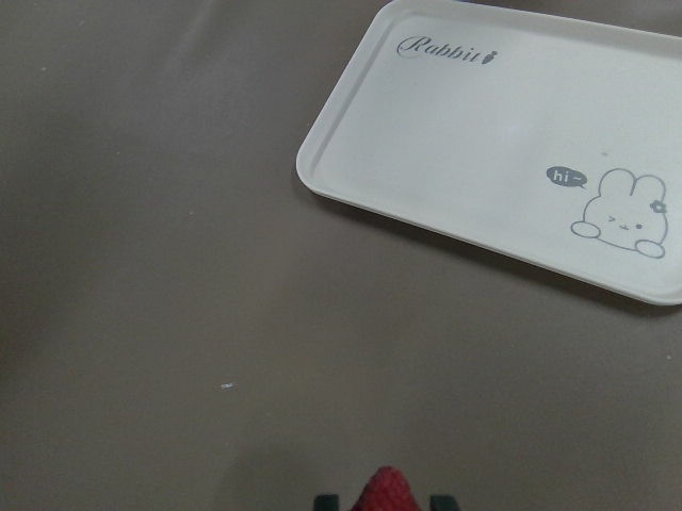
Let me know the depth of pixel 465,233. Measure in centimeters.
about 36 cm

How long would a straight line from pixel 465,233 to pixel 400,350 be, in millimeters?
about 98 mm

